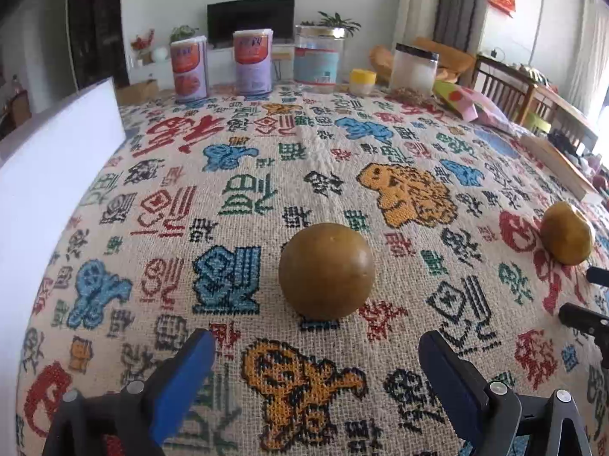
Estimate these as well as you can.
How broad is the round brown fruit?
4.6 centimetres
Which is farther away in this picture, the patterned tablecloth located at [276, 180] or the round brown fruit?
the patterned tablecloth
